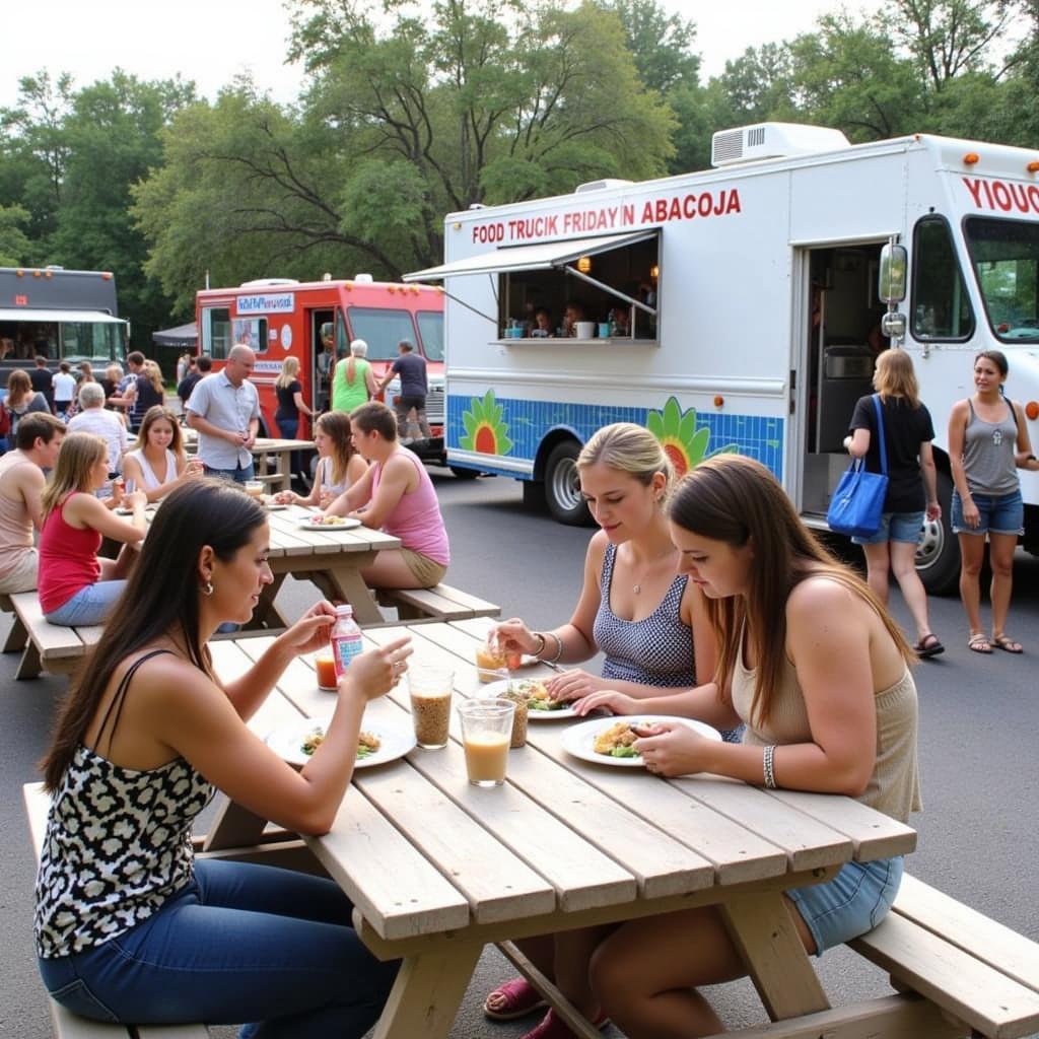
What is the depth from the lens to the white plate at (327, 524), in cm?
653.9
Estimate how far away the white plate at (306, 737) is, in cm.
278.3
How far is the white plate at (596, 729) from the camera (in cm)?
275.0
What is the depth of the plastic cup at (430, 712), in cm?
281.8
